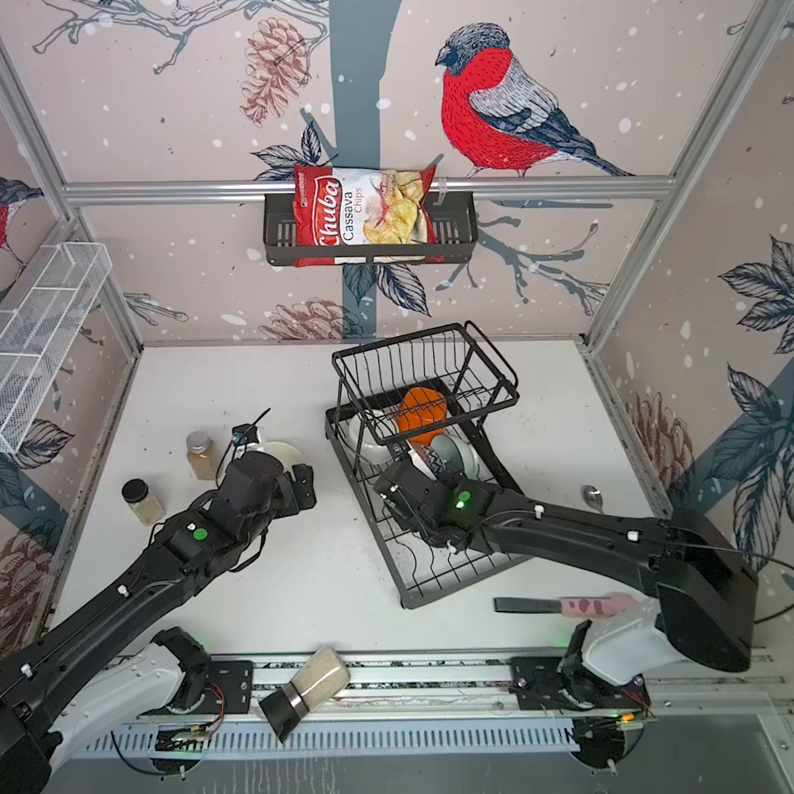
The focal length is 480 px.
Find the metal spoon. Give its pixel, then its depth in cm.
(593, 495), 94.5 cm
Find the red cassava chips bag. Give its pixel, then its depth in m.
(331, 204), 0.878 m
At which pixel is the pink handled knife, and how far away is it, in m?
(591, 605), 0.799 m
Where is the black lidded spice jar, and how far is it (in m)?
(134, 489), 0.865 m
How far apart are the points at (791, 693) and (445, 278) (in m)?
0.95
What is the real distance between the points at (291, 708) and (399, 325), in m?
0.86
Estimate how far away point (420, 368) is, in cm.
89.1
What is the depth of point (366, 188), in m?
0.87
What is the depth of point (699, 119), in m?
0.86
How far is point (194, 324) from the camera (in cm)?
123.5
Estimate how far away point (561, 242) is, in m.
1.07
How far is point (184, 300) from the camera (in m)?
1.19
